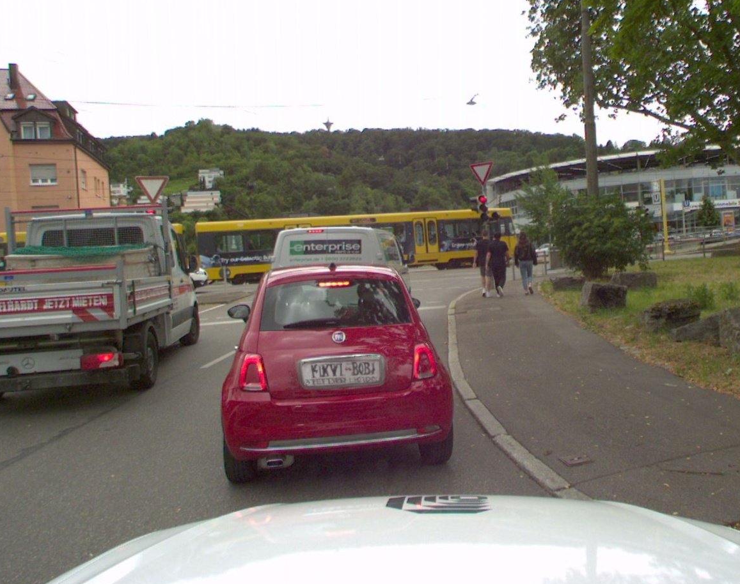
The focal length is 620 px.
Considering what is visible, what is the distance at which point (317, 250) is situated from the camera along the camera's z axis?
936cm

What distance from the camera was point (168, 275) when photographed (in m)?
9.27

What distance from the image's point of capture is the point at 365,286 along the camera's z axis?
5.35m

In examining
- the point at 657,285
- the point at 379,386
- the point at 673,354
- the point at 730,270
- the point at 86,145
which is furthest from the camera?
the point at 86,145

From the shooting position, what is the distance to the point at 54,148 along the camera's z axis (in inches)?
1926

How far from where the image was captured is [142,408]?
6.90 metres

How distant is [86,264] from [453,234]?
29.7m

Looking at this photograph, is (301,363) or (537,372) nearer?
(301,363)

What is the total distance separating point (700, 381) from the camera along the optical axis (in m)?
6.03

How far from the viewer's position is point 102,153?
61371mm

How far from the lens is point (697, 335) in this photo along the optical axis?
7.74 metres

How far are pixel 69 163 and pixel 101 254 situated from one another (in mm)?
45843

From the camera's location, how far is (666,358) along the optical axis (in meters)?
7.09

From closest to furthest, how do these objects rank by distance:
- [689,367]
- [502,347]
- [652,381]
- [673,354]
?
[652,381] → [689,367] → [673,354] → [502,347]

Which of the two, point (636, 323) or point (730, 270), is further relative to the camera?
point (730, 270)

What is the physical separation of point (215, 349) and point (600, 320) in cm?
647

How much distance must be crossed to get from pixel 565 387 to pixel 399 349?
2660 millimetres

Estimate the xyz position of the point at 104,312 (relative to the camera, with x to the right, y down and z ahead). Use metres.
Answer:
(-2.69, 0.19, 6.70)

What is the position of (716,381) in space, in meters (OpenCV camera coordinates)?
(3.44, 0.88, 5.90)

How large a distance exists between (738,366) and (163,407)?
6.05 m

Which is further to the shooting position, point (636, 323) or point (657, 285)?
point (657, 285)

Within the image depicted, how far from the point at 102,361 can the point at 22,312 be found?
0.90 m

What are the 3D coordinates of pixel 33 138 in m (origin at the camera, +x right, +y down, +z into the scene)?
(-25.02, -11.51, 48.79)
